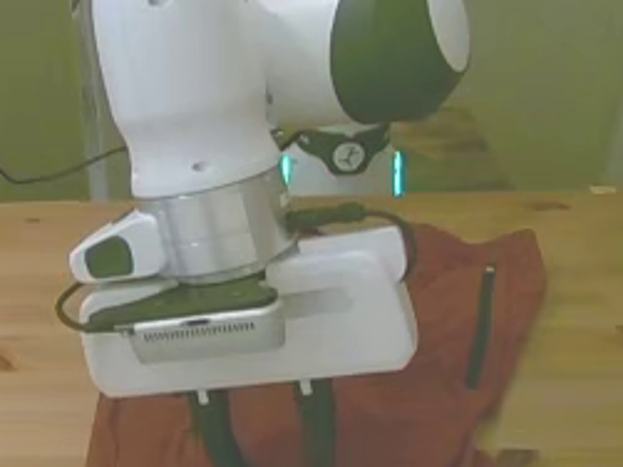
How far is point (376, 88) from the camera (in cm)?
52.8
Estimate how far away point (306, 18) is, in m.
0.540
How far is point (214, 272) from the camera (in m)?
0.532
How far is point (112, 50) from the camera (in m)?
0.514
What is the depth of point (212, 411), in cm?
59.9
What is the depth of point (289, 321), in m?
0.555
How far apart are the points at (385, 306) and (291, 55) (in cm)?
14.9
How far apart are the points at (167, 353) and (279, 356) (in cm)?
6.9
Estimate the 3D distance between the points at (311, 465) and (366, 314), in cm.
10.9
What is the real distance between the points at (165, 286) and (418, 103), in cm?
17.6
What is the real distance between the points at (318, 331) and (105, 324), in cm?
13.1
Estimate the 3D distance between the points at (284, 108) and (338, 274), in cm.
10.6
